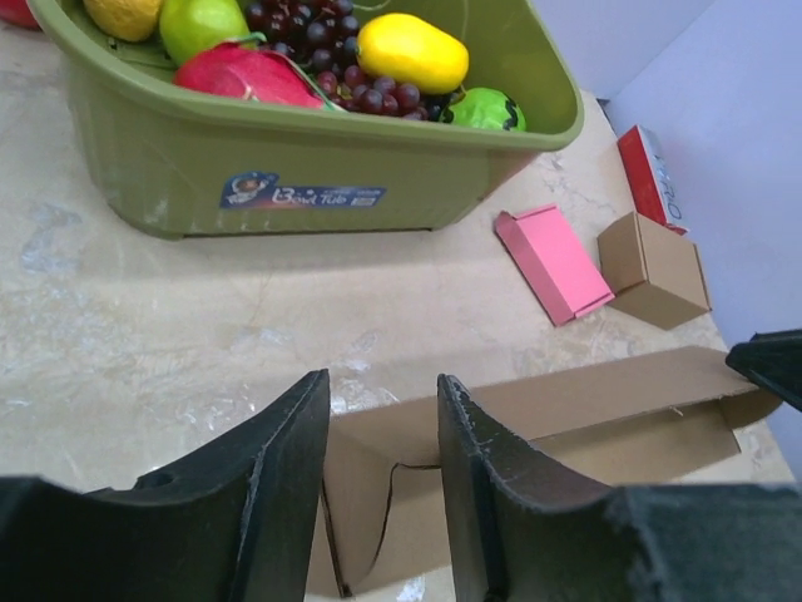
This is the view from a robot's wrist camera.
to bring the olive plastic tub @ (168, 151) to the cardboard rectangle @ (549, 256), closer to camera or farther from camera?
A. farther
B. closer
A. farther
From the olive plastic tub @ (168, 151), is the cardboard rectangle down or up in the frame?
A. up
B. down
B. down
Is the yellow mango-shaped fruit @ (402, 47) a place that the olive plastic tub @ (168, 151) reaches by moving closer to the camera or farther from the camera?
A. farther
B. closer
A. farther
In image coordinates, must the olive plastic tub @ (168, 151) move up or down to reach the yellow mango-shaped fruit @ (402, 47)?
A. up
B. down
A. up
